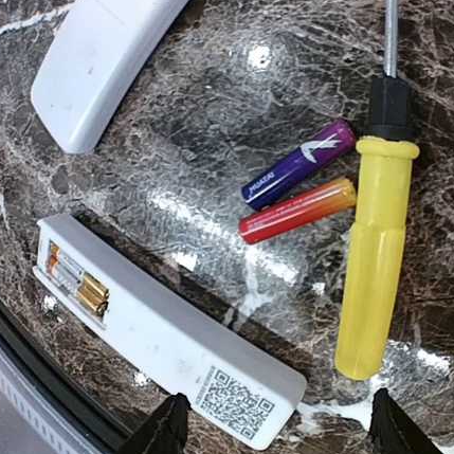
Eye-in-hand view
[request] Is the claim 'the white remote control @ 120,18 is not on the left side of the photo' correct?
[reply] no
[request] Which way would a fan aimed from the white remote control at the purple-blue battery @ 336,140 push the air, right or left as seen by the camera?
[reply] right
